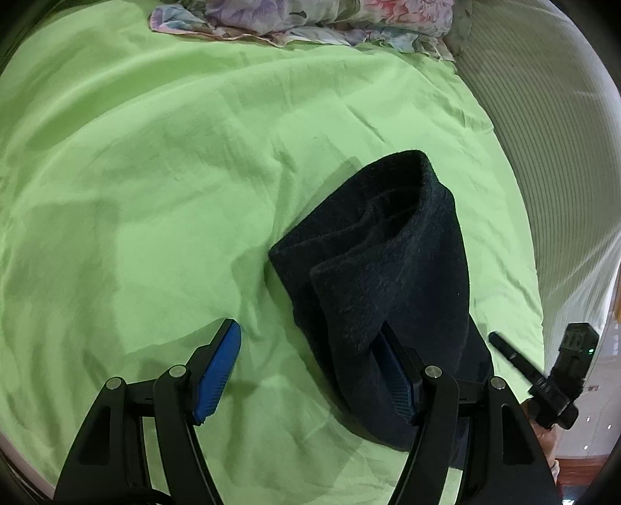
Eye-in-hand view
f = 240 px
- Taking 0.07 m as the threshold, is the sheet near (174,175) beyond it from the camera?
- yes
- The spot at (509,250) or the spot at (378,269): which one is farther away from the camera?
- the spot at (509,250)
